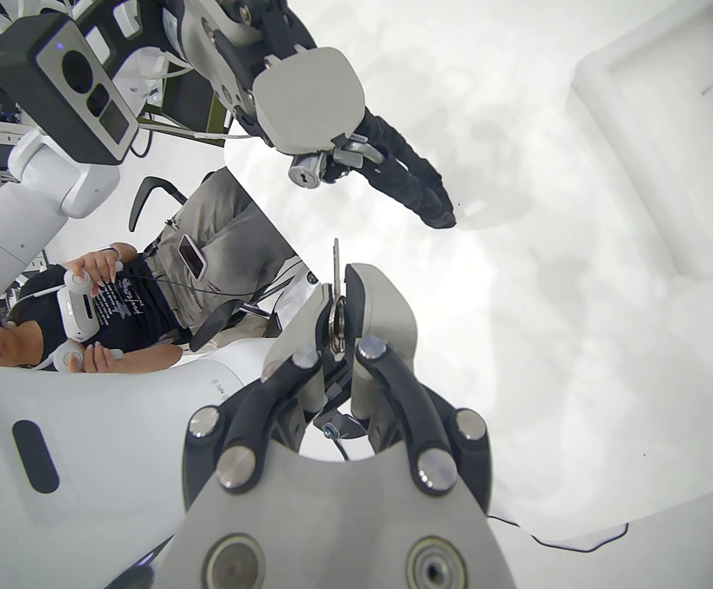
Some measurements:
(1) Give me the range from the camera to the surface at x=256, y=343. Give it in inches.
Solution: 20.9 in.
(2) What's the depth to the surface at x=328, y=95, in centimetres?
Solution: 13.2 cm.
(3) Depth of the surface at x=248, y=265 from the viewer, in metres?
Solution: 0.798 m.
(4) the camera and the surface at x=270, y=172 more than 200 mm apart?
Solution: Yes.
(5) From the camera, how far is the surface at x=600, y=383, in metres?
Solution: 0.310 m.
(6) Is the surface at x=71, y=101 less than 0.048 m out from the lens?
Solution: No.
